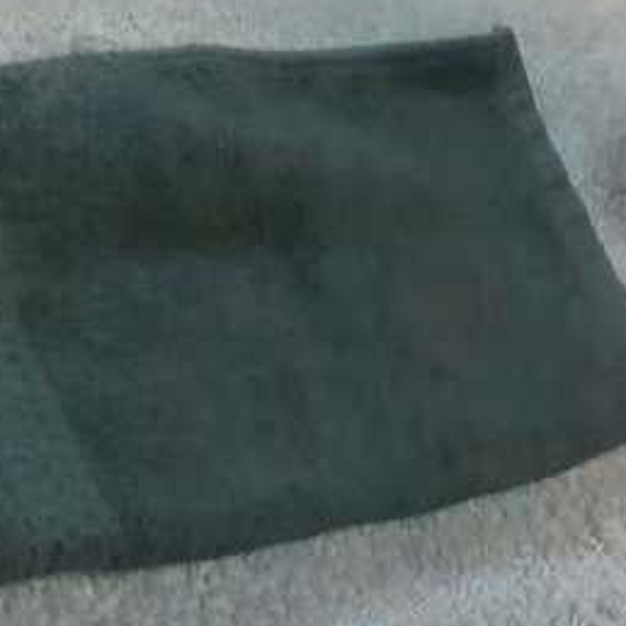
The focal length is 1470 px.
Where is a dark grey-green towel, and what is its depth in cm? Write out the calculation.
Position in the image: (132, 306)
Opposite edges: (170, 48), (192, 557)
Size in pixels = √((192 − 170)² + (557 − 48)²) = 509 px
Actual size ≈ 13.7 cm
Depth = focal length × actual size ÷ size in pixels = 1470 × 13.7 ÷ 509 = 39.6 cm
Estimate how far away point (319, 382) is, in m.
0.399
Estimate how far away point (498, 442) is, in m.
0.428
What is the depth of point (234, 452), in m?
0.376
